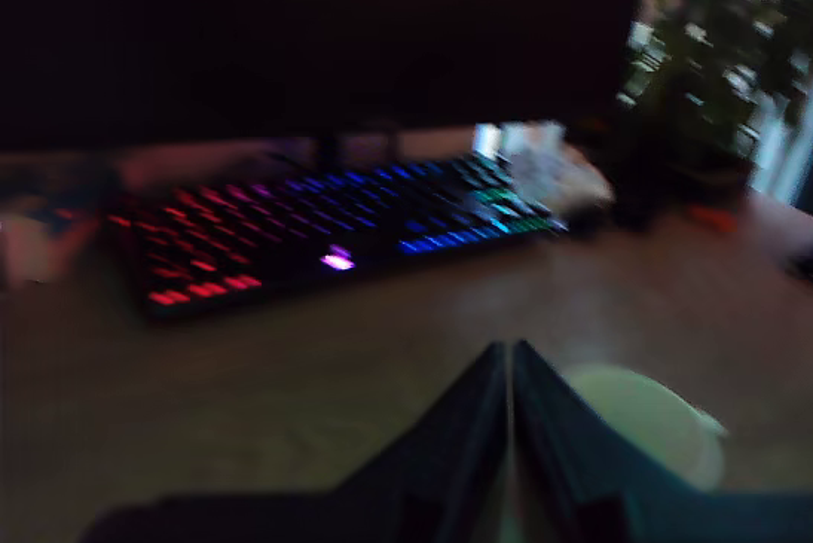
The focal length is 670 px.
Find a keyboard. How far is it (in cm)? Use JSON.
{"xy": [202, 249], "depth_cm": 47.9}
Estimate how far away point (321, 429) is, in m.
0.395
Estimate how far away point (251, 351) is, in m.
0.444
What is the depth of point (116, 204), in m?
0.505
